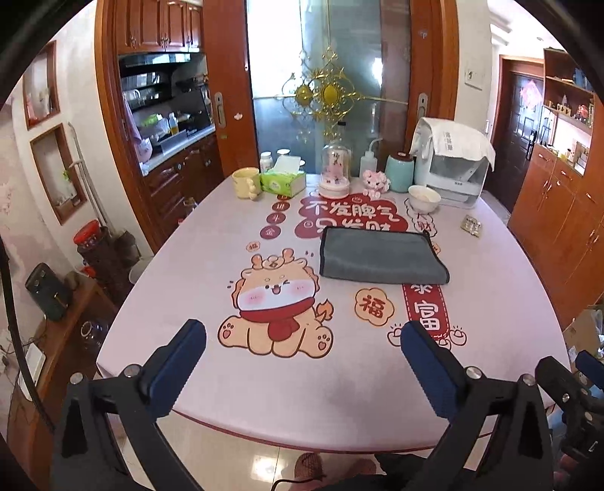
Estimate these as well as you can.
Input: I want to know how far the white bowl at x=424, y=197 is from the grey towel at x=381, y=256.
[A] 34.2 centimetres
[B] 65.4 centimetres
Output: [A]
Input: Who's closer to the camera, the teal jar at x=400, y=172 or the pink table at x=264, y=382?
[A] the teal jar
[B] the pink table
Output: [B]
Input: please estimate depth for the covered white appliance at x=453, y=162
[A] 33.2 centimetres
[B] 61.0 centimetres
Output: [B]
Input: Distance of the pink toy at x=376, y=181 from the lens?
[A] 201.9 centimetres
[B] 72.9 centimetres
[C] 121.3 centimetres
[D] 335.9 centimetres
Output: [B]
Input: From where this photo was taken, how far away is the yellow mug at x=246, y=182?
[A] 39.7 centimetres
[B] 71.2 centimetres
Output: [B]
